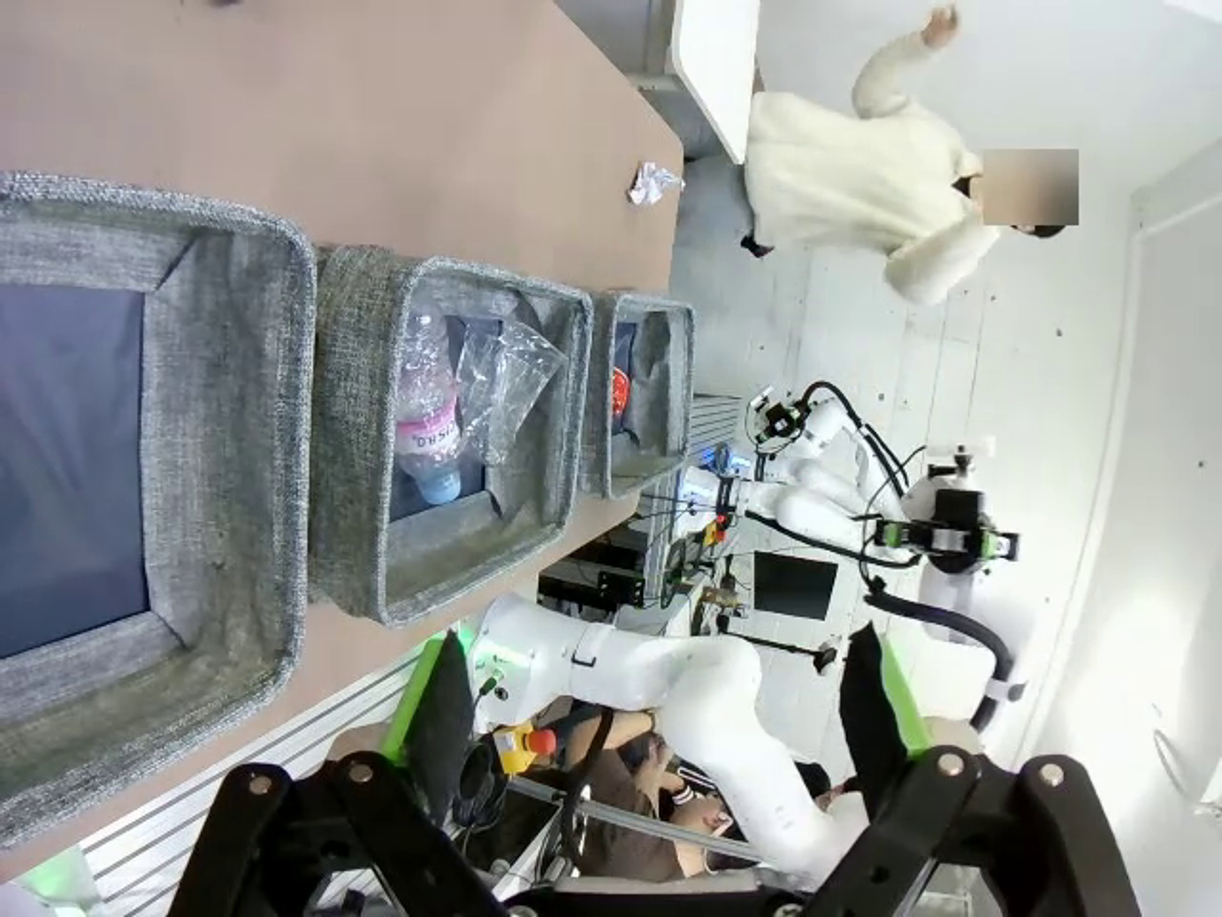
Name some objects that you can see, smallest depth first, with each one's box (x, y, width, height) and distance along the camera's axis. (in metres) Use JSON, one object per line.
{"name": "gray fabric basket", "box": [0, 174, 315, 672], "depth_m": 0.283}
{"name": "clear plastic bottle", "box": [395, 300, 65, 206], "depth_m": 0.449}
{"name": "gray fabric basket", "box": [309, 246, 283, 381], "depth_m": 0.482}
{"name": "clear plastic bag", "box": [458, 319, 109, 147], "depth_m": 0.563}
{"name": "crumpled white paper", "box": [628, 162, 56, 44], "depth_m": 0.849}
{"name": "gray fabric basket", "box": [579, 292, 116, 207], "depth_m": 0.879}
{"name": "black monitor", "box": [754, 552, 84, 69], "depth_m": 2.815}

